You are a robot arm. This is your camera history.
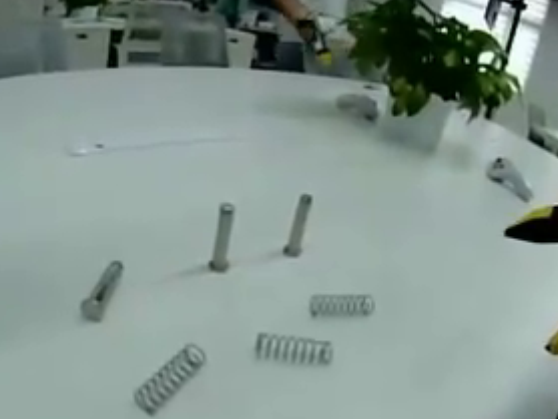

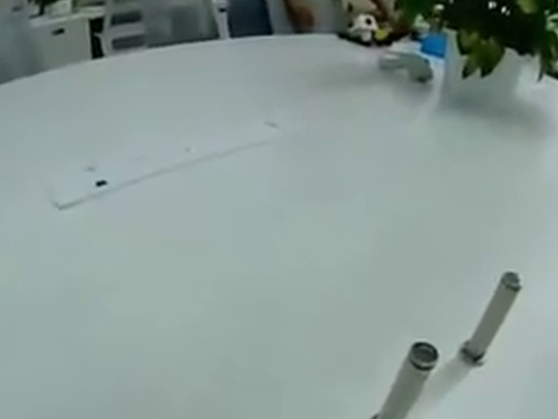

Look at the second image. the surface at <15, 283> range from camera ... 0.24 m
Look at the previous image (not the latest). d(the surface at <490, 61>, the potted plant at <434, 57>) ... 0.13 m
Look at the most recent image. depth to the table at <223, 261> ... 0.27 m
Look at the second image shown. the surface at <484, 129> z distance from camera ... 0.60 m
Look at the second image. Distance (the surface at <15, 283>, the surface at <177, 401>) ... 0.15 m
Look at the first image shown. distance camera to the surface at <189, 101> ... 0.85 m
